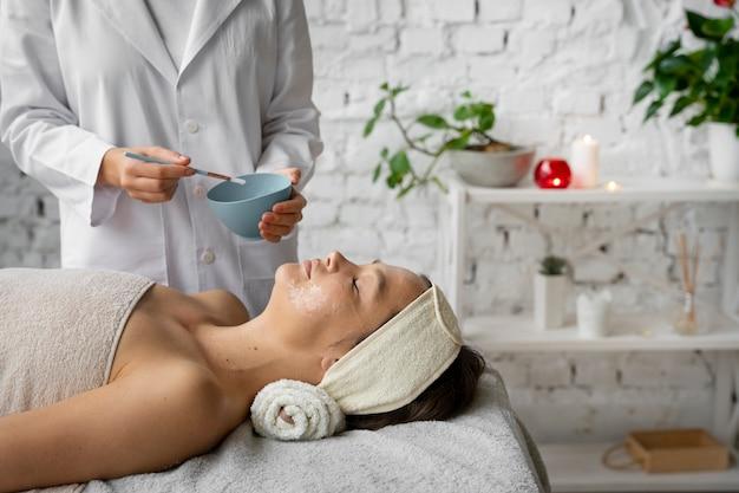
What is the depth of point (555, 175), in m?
2.768
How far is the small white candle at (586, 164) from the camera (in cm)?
280.5
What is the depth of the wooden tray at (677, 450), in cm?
302.0
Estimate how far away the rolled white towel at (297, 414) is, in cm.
158.8
